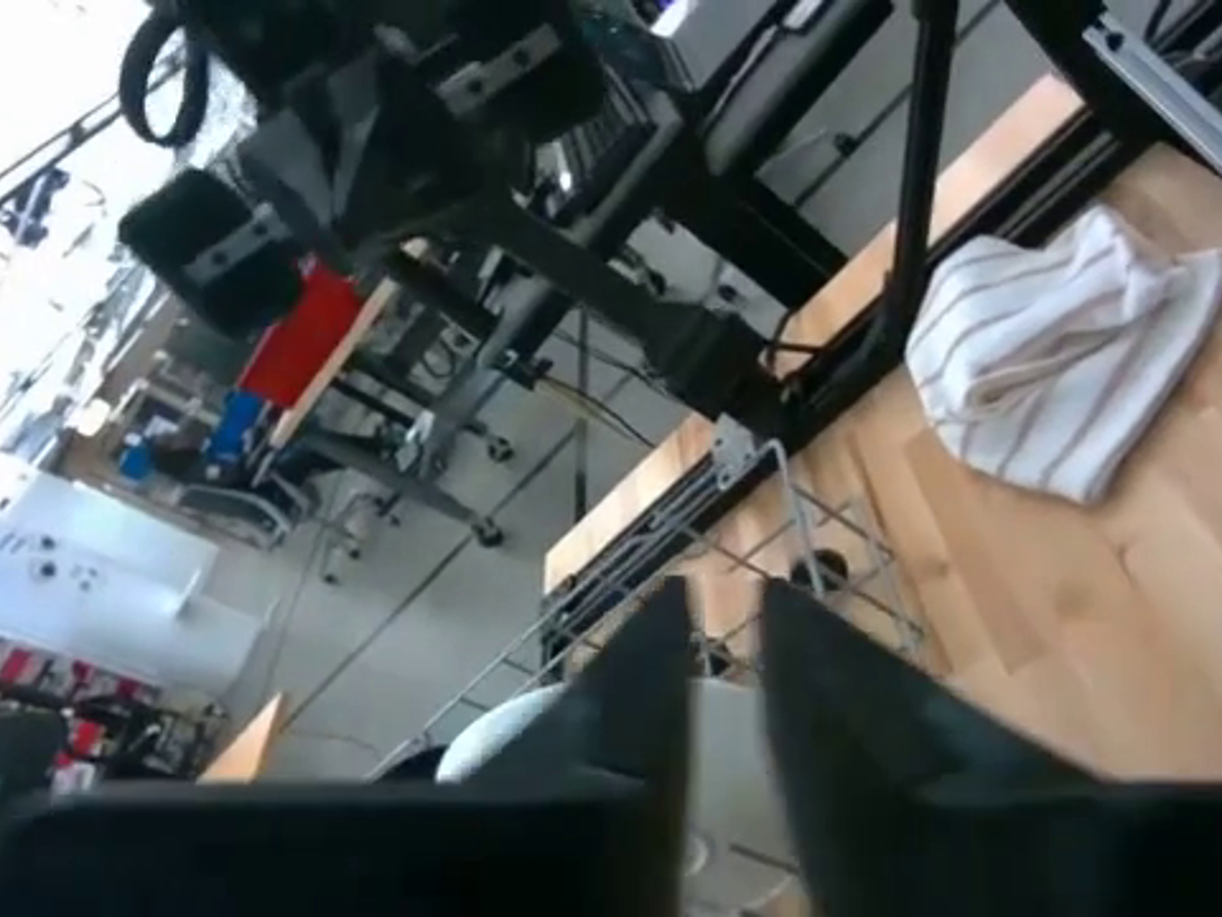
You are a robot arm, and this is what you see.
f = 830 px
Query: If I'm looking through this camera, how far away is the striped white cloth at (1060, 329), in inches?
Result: About 20.8 in.
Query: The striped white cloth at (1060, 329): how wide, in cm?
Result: Probably around 18.2 cm.
